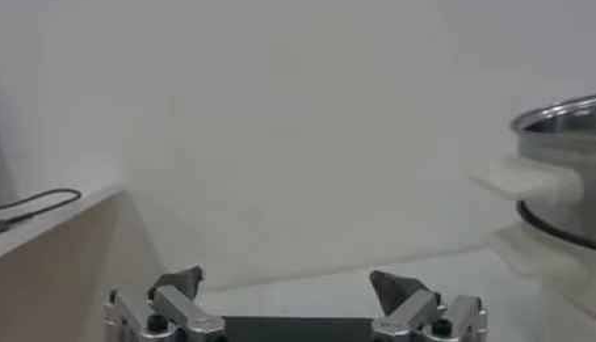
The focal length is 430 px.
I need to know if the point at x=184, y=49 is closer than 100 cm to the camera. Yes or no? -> Yes.
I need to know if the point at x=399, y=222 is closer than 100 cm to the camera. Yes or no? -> Yes.
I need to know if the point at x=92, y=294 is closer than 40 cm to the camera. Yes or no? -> No.
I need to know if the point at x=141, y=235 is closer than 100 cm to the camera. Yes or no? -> Yes.
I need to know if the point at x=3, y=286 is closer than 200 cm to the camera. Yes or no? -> Yes.
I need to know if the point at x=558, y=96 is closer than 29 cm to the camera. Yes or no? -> No.
